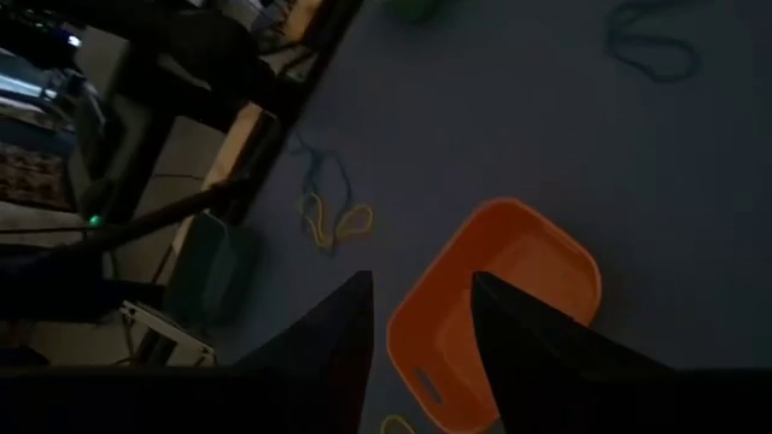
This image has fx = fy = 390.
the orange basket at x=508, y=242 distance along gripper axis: 19.6 centimeters
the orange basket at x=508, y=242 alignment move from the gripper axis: Right: 8.5 centimeters / down: 7.4 centimeters
